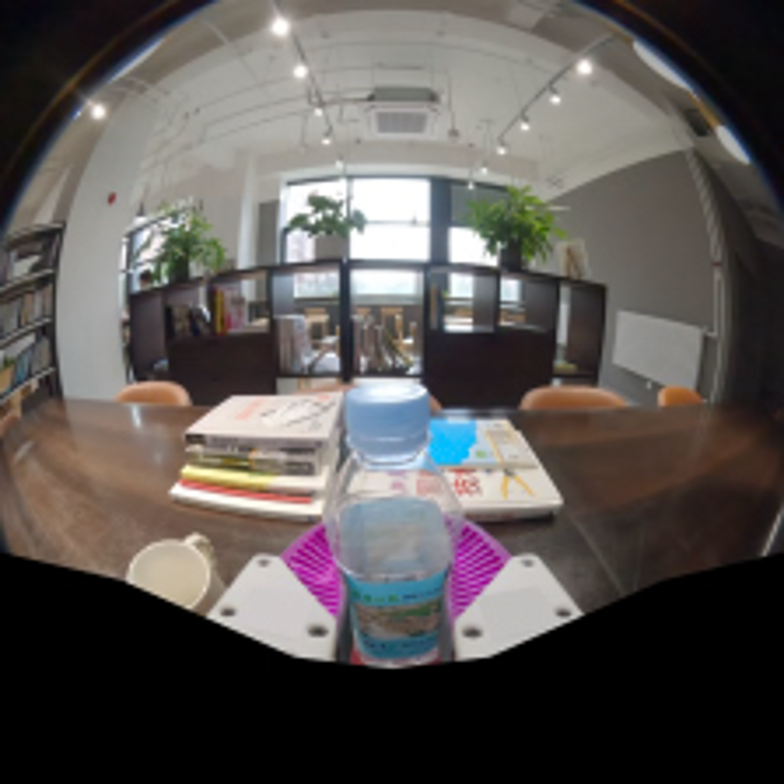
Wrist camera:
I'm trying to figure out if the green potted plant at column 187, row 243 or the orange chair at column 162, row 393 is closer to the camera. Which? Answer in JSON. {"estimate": "orange chair"}
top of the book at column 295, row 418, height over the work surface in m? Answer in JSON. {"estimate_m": 0.083}
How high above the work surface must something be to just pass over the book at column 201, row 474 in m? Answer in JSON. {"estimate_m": 0.035}
